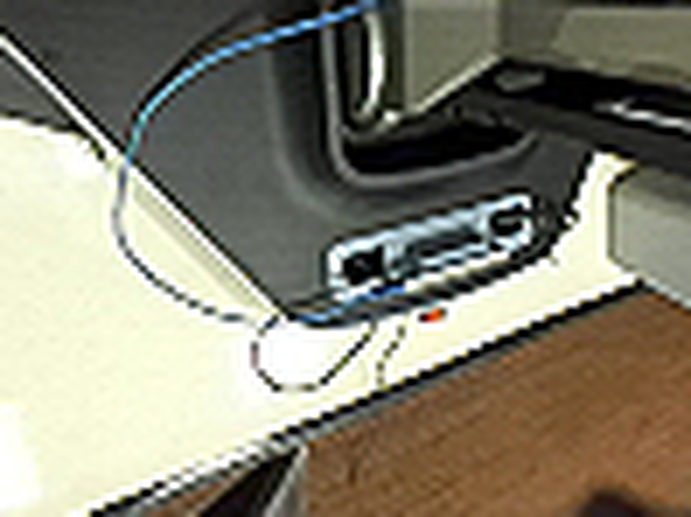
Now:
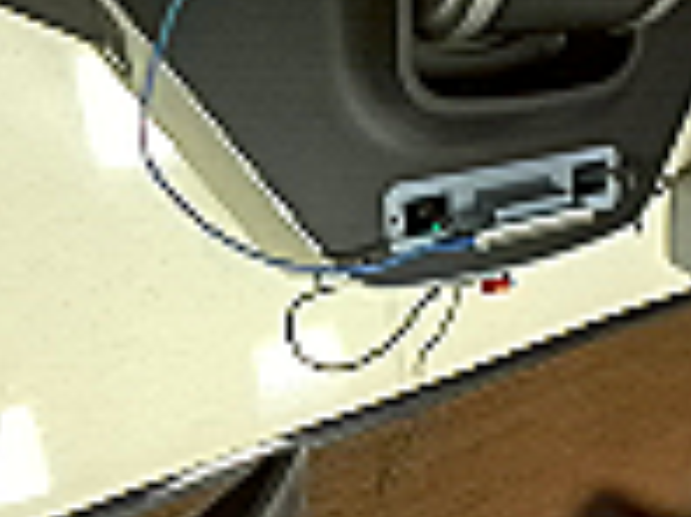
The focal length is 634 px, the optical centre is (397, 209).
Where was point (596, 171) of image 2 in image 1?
[512, 215]
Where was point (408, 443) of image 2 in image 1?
[373, 440]
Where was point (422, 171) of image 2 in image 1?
[357, 231]
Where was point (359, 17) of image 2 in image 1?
[294, 115]
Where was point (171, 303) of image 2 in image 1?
[148, 332]
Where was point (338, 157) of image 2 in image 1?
[283, 228]
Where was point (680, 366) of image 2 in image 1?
[624, 354]
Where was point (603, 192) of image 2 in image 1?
[520, 231]
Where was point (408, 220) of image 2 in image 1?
[346, 272]
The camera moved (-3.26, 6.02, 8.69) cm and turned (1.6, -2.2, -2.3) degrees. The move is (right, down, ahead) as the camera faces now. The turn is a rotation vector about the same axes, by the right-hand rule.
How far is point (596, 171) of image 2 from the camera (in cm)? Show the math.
Same point in image 1: (512, 215)
Lens distortion: small
With the camera's turn undone = (512, 215) rotated by (-1.6, 2.2, 2.3) degrees = (537, 238)
Parallax in y = 238 - 171 = 67 px
Pixels from centre = 238 - 209 = 29 px
Depth = (focal length * move down - pixels from centre * move ahead) / parallax = (634 * 6.02 - 29 * 8.69) / 67 = (3816.68 - 252.01) / 67 = 3564.67 / 67 = 53.2 cm
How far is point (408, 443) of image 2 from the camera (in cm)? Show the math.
Same point in image 1: (373, 440)
Lens distortion: small
With the camera's turn undone = (373, 440) rotated by (-1.6, 2.2, 2.3) degrees = (388, 459)
Parallax in x = 388 - 408 = -20 px
Pixels from centre = 388 - 397 = -9 px
Depth = (focal length * move right - pixels from centre * move ahead) / parallax = (634 * (-3.26) - (-9) * 8.69) / (-20) = (-2066.84 - (-78.21)) / (-20) = -1988.63 / (-20) = 99.4 cm
